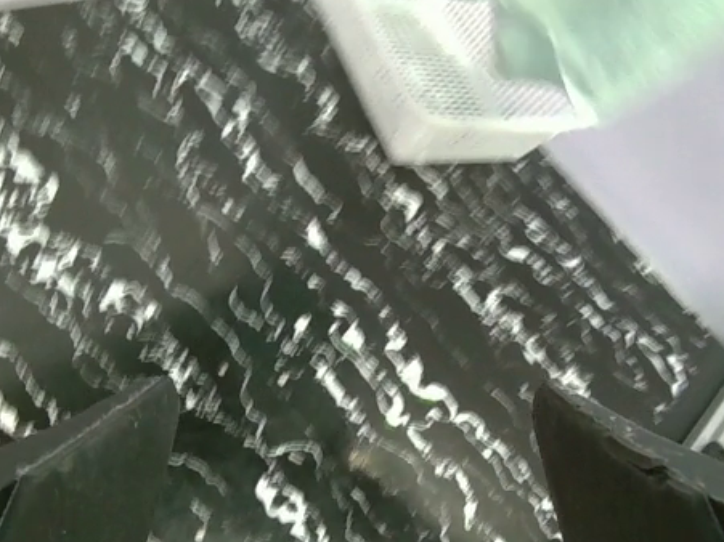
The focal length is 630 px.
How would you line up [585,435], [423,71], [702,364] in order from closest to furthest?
[585,435] → [702,364] → [423,71]

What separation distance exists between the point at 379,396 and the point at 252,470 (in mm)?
130

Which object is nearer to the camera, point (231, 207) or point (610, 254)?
point (231, 207)

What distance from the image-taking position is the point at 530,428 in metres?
0.578

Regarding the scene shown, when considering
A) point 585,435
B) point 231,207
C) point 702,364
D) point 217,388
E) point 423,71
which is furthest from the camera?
point 423,71

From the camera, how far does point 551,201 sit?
0.781m

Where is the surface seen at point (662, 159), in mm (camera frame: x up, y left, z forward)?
(141, -382, 804)

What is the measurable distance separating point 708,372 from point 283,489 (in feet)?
1.785

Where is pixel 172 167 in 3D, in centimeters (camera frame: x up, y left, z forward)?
(9.4, 17.3, 57.9)

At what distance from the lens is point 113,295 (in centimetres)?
48.7

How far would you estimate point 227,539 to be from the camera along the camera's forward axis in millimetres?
421

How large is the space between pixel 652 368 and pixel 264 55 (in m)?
0.558

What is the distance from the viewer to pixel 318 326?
54.7 cm

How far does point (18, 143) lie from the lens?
52.9 cm

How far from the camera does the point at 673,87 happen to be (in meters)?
0.766

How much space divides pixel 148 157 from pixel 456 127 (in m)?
0.303

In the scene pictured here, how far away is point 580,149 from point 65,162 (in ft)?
2.141

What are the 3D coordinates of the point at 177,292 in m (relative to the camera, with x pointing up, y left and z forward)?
(-0.018, 0.151, 0.511)

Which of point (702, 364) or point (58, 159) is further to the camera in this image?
point (702, 364)

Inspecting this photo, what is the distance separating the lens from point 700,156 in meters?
0.772

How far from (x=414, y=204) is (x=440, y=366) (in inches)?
7.52

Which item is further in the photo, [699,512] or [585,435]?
[585,435]

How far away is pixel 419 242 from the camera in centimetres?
65.1
